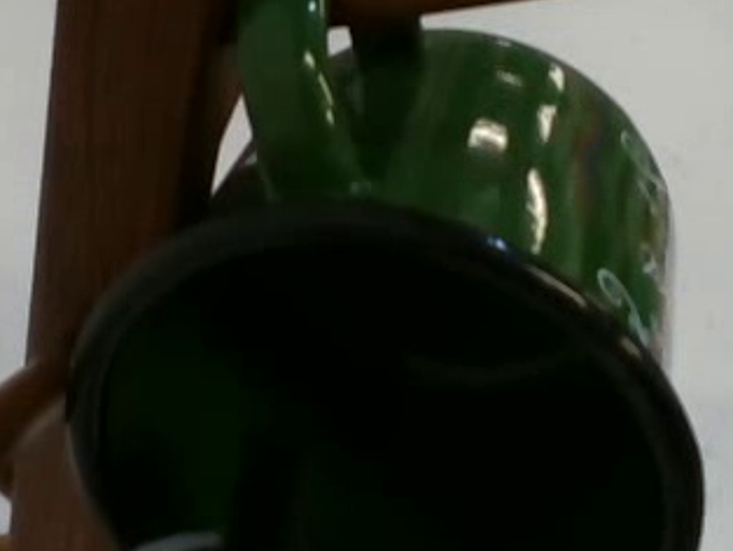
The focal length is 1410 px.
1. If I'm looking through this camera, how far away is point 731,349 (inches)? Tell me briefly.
It's 22.6 inches away.
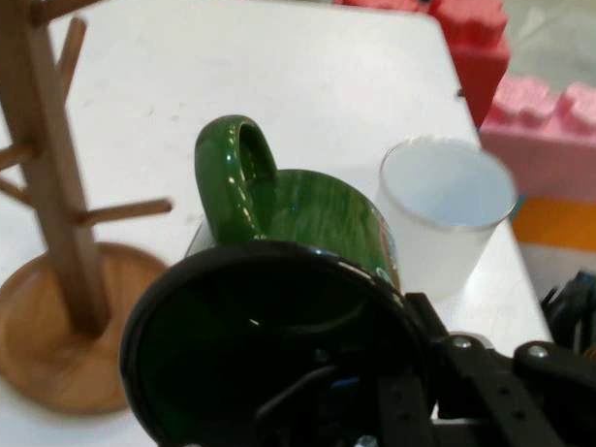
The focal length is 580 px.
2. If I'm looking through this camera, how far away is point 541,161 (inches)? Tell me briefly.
It's 45.1 inches away.
